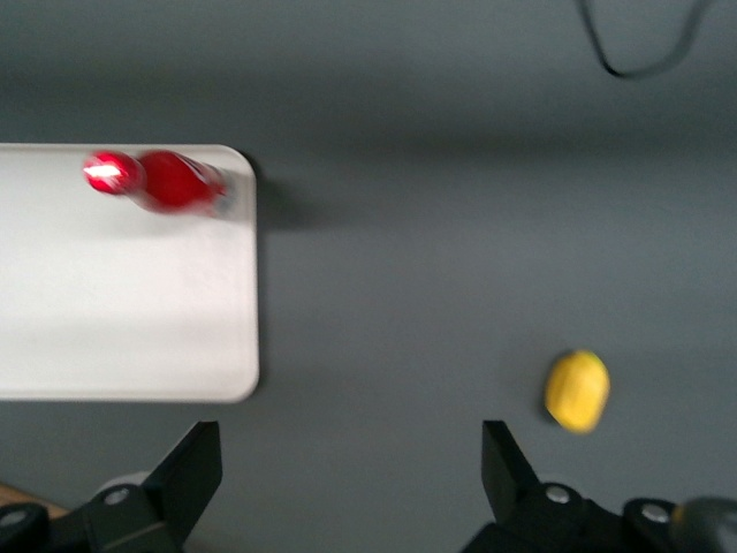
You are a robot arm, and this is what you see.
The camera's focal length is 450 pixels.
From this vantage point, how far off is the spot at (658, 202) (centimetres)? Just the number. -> 46.7
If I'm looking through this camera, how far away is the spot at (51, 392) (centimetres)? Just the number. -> 47.1
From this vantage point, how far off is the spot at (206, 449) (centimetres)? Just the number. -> 13.2
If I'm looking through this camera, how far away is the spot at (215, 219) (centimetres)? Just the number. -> 45.2
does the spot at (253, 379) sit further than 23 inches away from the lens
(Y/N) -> N.
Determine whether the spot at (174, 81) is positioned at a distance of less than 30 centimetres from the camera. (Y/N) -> N.
